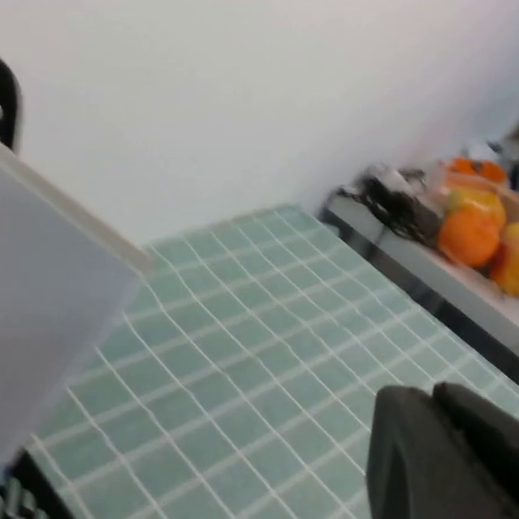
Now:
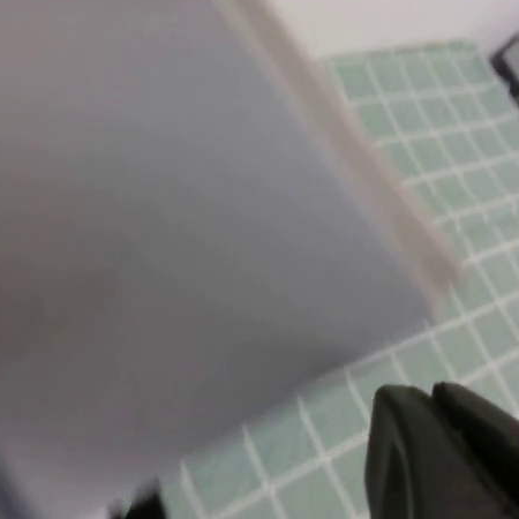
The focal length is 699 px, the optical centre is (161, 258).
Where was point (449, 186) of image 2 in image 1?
[300, 307]
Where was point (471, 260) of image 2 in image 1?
[333, 358]
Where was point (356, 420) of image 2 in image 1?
[265, 498]
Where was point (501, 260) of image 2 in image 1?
[358, 354]
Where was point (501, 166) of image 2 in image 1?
[340, 285]
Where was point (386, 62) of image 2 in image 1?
[228, 228]
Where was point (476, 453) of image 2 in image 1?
on the gripper
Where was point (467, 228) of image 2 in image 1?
[324, 335]
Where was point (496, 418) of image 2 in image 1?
on the gripper
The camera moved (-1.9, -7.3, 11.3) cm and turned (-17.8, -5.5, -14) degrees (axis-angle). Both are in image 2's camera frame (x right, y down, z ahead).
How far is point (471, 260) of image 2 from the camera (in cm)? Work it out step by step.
Match in image 1: (333, 358)
Lens distortion: small
Without the rotation = (333, 358) rotated by (17.8, 5.5, 14) degrees = (401, 189)
Shift in y = 189 − 260 = -71 px
Pixels from centre = 189 − 258 = -69 px
Depth = (focal length × move down − pixels from centre × move ahead) / shift = (699 × (-7.3) − (-69) × 11.3) / (-71) = (-5102.7 − (-779.7)) / (-71) = -4323 / (-71) = 60.9 cm
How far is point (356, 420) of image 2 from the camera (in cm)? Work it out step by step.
Match in image 1: (265, 498)
Lens distortion: small
Without the rotation = (265, 498) rotated by (17.8, 5.5, 14) degrees = (293, 301)
Shift in y = 301 − 420 = -119 px
Pixels from centre = 301 − 258 = 43 px
Depth = (focal length × move down − pixels from centre × move ahead) / shift = (699 × (-7.3) − 43 × 11.3) / (-119) = (-5102.7 − 485.9) / (-119) = -5588.6 / (-119) = 47.0 cm
